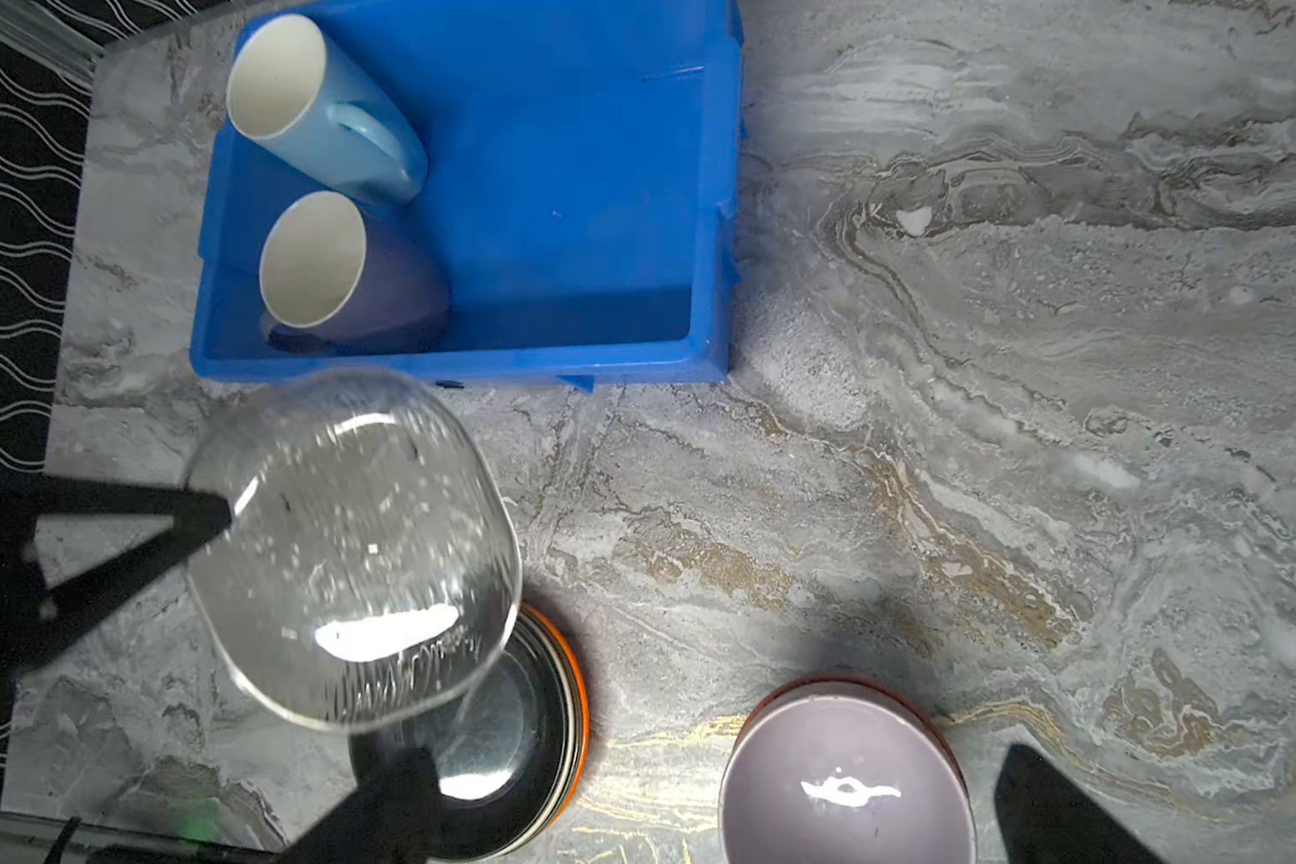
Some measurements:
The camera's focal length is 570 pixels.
Which way does the light blue mug at (311, 108) travel if it's shoved inward, toward the photo's middle, right or left? Answer: Right.
Between the light blue mug at (311, 108) and the image centre, which has the smaller pixel x-coordinate, the object or the centre? Answer: The object.
